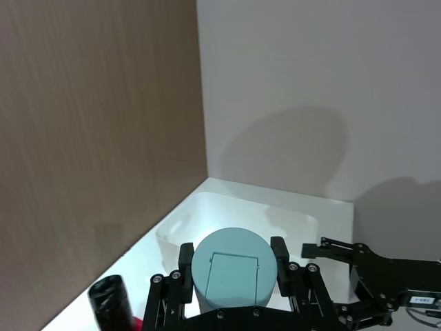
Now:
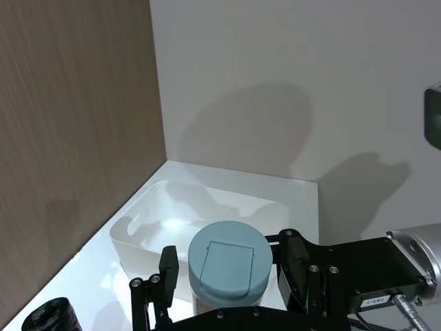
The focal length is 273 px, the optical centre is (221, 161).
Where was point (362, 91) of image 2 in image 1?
[396, 112]
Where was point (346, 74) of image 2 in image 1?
[379, 96]
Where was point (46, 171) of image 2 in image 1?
[108, 177]
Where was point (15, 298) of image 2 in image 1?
[78, 281]
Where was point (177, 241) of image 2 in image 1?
hidden
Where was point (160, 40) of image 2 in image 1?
[206, 70]
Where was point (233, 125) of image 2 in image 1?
[269, 145]
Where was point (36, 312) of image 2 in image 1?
[98, 283]
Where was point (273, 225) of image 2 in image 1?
[303, 237]
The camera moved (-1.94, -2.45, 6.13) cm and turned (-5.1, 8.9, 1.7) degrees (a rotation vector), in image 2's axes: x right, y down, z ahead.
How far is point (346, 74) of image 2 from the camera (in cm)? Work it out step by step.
Match in image 1: (379, 96)
Lens distortion: small
Corrected for the turn = (379, 96) rotated by (5.1, -8.9, -1.7) degrees = (328, 72)
Shift in x = 328 - 346 = -18 px
Pixels from centre = 328 - 221 = 107 px
Depth = (focal length · move right - pixels from centre · move ahead) / shift = (273 · (-1.94) - 107 · 6.13) / (-18) = (-529.62 - 655.91) / (-18) = -1185.53 / (-18) = 65.9 cm
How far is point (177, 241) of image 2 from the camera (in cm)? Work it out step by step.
Match in image 1: hidden, so can't triangulate
Depth by eye ≈ 61.2 cm
